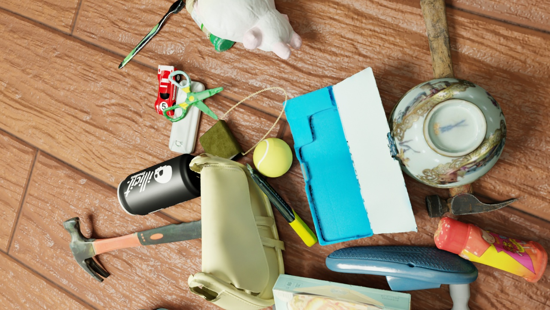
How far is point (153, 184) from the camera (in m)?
0.668
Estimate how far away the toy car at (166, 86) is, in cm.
73.5
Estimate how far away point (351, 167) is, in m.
0.585
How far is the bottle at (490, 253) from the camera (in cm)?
55.2
